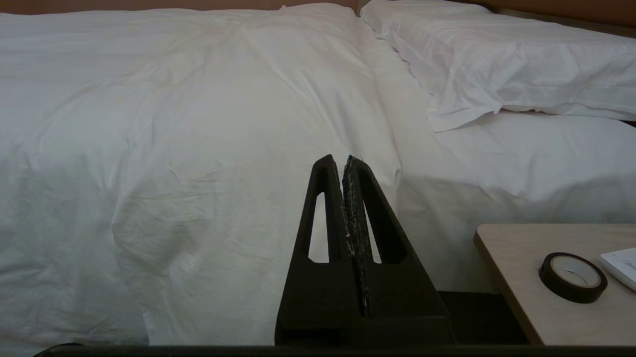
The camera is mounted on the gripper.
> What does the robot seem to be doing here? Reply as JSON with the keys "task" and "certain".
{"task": "unclear; the gripper is closed and empty, facing the bedding", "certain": false}
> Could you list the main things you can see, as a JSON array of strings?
["black gripper", "bed with white bedding", "white pillow", "pale wooden bedside table", "roll of dark tape", "white object at the right edge"]
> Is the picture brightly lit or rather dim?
Rather dim
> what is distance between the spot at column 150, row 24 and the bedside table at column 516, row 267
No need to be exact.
Approx. 58 inches.
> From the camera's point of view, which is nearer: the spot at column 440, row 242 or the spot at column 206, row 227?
The spot at column 206, row 227.
